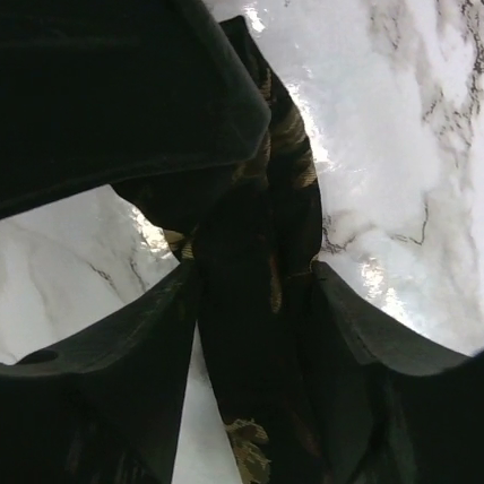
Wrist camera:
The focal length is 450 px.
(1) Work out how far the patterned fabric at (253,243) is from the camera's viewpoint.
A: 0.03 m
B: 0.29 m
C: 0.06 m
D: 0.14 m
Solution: D
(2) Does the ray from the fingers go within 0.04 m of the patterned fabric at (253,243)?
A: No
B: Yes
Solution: B
